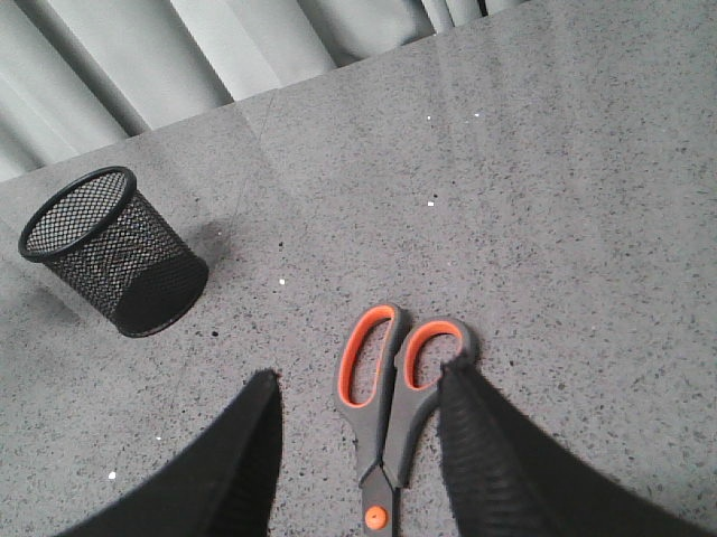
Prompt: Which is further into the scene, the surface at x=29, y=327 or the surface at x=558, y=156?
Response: The surface at x=29, y=327

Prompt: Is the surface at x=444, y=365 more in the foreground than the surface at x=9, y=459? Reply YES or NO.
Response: YES

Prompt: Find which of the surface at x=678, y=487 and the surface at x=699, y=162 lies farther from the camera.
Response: The surface at x=699, y=162

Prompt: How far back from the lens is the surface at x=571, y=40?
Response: 18.3 inches

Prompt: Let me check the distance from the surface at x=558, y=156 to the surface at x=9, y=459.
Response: 16.8 inches

